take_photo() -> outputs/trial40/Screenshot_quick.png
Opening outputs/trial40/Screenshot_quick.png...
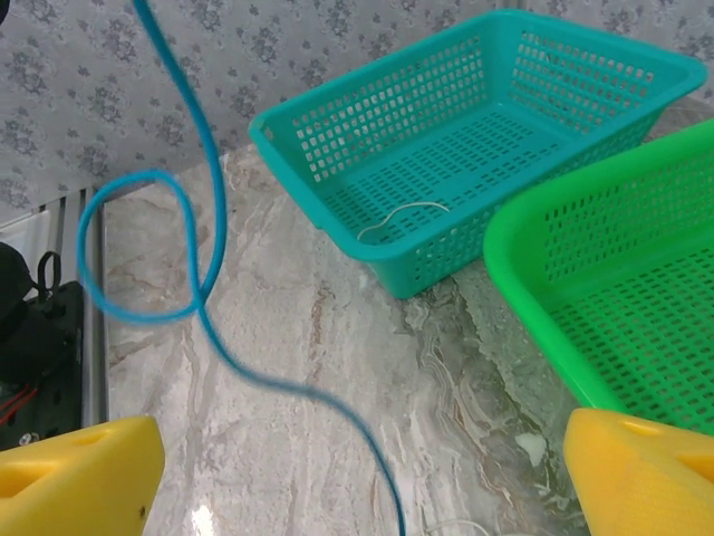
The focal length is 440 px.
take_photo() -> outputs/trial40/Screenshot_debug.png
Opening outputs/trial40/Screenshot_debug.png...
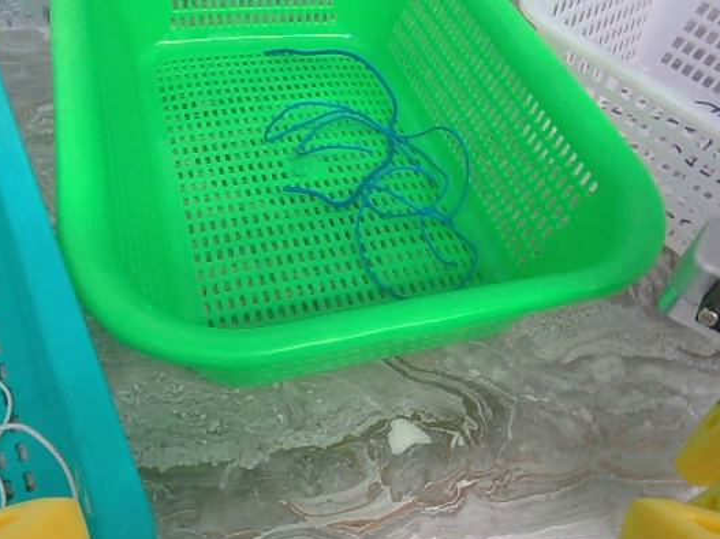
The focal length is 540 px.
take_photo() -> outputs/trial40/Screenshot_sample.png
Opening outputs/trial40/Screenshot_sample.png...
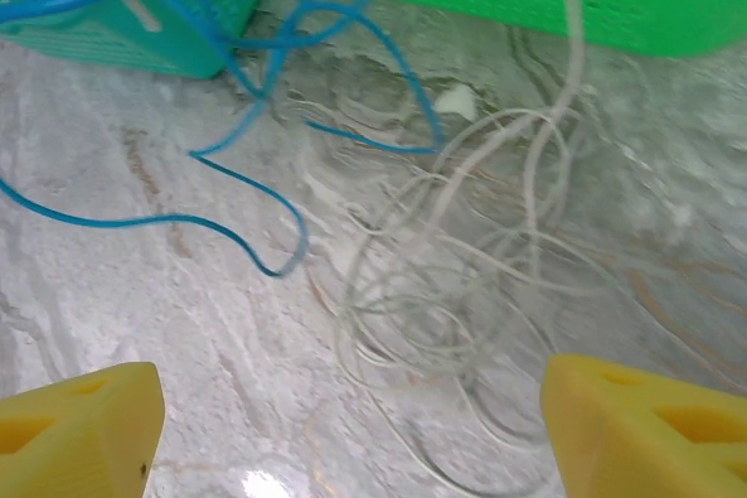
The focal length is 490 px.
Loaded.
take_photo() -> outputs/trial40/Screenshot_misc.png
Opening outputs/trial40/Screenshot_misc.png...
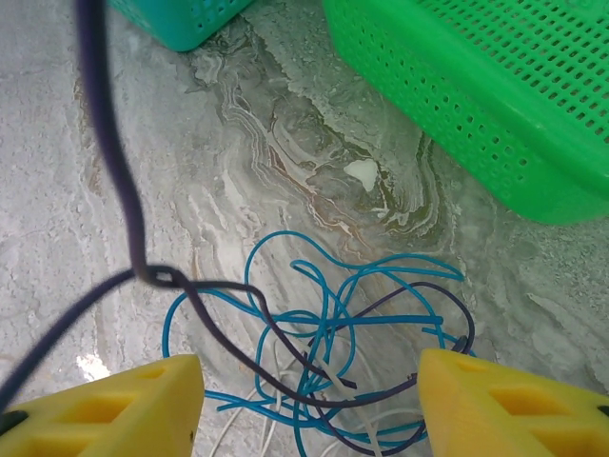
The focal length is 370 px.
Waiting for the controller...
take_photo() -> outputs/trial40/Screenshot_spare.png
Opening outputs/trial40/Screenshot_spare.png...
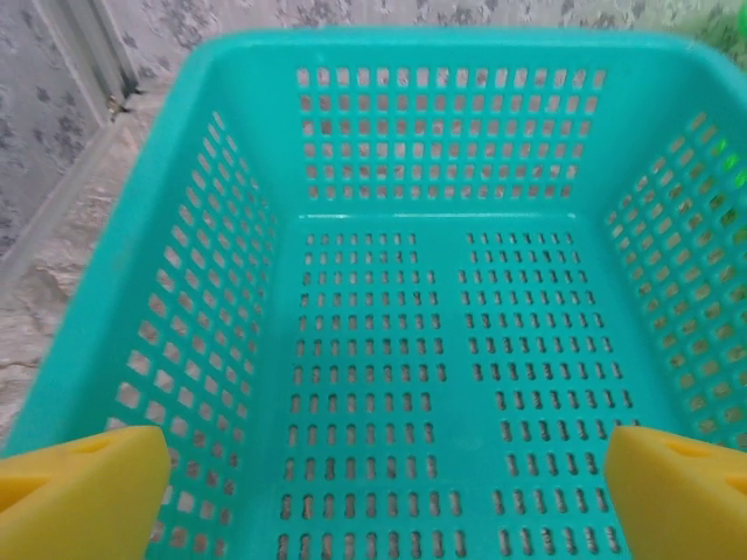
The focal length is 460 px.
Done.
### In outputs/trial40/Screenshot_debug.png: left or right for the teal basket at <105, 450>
left

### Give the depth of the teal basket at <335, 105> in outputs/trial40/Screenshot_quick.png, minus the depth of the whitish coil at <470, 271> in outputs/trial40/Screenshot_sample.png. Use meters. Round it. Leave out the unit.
0.27

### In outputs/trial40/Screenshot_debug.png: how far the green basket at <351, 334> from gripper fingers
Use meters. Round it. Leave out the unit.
0.10

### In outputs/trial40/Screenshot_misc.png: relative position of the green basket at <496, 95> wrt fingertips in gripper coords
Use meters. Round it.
right by 0.06 / up by 0.06 / forward by 0.06

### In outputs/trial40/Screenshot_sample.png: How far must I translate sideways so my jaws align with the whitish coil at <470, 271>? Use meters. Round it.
right by 0.05

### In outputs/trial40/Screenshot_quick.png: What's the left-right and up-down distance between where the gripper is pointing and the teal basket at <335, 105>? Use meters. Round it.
left by 0.02 / up by 0.03

